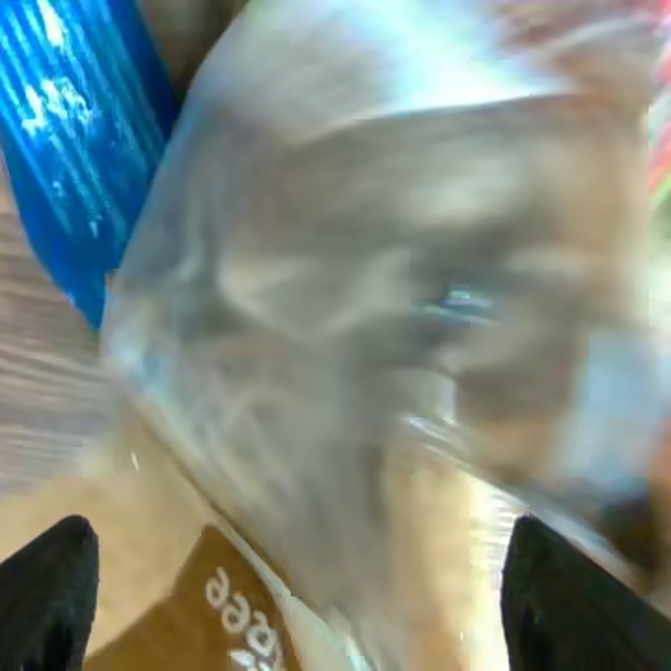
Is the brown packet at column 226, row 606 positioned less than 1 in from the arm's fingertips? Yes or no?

no

